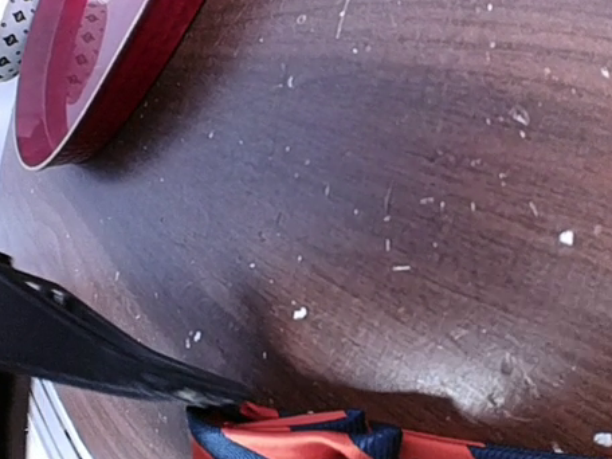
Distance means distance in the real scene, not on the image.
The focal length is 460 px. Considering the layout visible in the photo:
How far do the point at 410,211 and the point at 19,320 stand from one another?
93mm

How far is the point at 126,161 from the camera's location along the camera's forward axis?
20.6cm

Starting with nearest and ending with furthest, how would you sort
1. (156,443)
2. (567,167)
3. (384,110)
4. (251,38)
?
(567,167), (384,110), (251,38), (156,443)

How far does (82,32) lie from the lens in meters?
0.297

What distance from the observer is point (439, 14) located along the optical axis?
0.103 meters

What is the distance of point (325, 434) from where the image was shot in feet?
0.294

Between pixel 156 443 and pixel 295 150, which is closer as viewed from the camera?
pixel 295 150

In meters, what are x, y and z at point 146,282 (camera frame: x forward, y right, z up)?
(0.183, -0.067, -0.022)

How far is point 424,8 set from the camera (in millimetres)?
106

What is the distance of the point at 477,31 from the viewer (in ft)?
0.315

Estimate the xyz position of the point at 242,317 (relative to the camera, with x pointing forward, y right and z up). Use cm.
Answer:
(14.0, -2.0, -2.7)

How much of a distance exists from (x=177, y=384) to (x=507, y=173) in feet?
0.294

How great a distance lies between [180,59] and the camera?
0.602ft

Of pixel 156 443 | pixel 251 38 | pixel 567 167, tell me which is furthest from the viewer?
pixel 156 443

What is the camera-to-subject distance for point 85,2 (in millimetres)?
304

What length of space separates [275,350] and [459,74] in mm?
90

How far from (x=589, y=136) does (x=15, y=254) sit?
17.00 inches

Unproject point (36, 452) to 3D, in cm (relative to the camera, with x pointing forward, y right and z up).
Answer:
(30.9, -23.2, -18.4)

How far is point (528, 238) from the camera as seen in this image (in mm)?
85

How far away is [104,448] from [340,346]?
7.02 inches

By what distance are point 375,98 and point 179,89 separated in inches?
3.95

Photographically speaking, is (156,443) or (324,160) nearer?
(324,160)

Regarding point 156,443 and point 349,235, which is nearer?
point 349,235
